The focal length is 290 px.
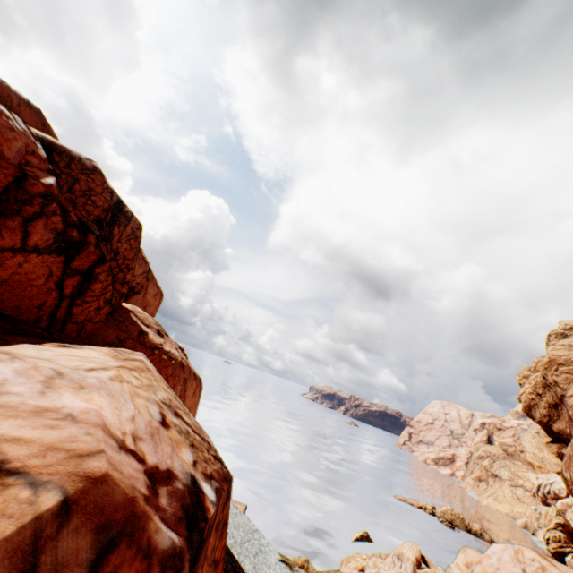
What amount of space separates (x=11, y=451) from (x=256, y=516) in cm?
4019

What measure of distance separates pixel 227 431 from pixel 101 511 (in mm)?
70578

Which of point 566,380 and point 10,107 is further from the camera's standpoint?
point 566,380

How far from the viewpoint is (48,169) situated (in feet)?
37.0

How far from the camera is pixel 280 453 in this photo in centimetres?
6272

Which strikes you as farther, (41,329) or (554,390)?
(554,390)

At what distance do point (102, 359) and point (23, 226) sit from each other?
6.32 metres

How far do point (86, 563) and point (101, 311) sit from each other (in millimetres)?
13919

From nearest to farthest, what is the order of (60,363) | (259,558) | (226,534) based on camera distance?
(60,363)
(226,534)
(259,558)

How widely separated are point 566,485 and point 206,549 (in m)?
25.5

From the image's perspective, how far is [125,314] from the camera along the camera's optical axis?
18.5m

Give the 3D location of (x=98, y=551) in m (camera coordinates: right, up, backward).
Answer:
(-2.09, -2.96, -3.19)

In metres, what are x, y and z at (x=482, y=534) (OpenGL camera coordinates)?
(35.80, -45.31, -52.44)

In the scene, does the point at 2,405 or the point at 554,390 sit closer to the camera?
the point at 2,405

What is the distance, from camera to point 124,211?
15.8m

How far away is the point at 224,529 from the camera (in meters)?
6.75

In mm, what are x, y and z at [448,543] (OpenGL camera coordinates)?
(25630, -40681, -45438)

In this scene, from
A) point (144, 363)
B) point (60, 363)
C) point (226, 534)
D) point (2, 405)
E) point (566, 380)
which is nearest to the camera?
point (2, 405)

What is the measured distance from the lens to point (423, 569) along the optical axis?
2483 centimetres

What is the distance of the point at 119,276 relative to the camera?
54.5ft

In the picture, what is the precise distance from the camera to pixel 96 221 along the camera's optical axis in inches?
508

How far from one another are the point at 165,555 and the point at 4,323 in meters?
7.60
